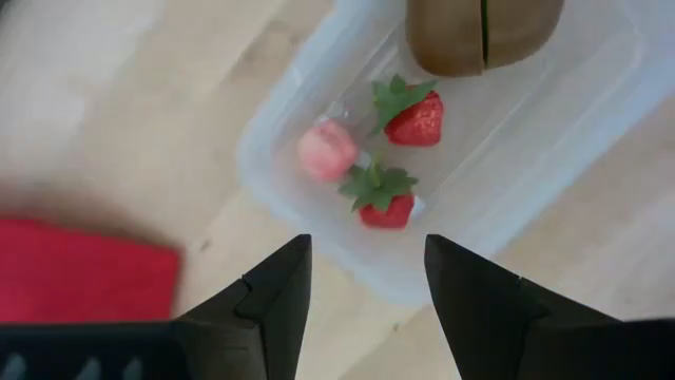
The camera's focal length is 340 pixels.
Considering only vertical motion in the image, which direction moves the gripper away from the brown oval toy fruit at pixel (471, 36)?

down

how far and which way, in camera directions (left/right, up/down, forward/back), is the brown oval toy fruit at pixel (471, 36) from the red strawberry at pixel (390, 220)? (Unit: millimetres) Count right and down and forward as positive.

[27, -78, -44]

